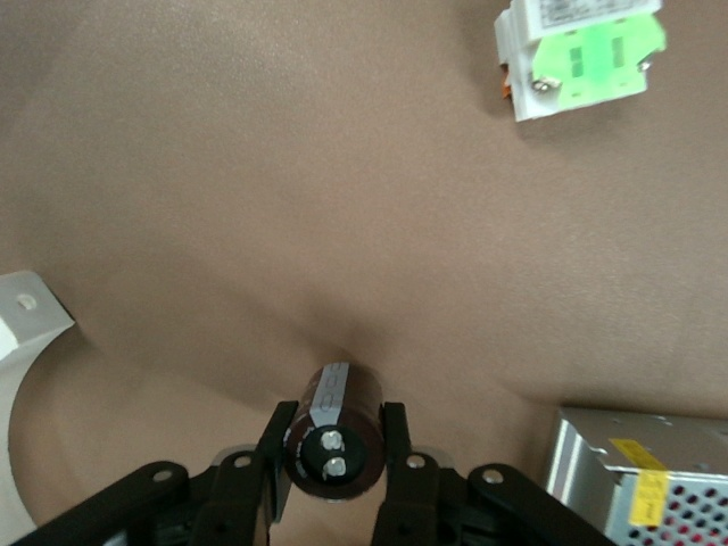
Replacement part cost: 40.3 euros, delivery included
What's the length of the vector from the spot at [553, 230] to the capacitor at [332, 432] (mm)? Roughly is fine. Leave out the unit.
105
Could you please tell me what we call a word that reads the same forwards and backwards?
A word that reads the same in both directions is called a palindrome.
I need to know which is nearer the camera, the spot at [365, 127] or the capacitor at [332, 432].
capacitor at [332, 432]
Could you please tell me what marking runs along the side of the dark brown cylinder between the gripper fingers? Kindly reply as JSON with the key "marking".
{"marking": "pale grey stripe"}
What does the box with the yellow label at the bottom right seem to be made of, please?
Silvery metal
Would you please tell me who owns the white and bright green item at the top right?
I'm sorry, but I can't tell who owns it from the photo.
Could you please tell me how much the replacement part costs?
40.3 euros
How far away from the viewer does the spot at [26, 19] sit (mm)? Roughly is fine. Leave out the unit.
145
